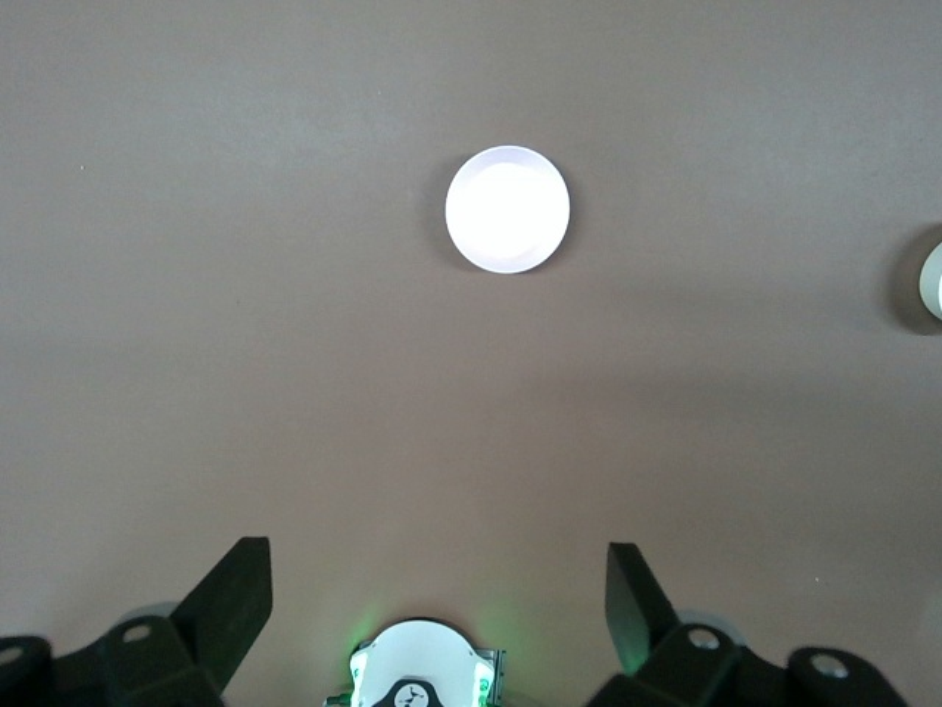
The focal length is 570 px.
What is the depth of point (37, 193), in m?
0.61
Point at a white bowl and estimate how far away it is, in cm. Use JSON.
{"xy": [508, 198], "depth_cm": 58.4}
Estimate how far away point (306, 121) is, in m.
0.58
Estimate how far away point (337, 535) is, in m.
0.71
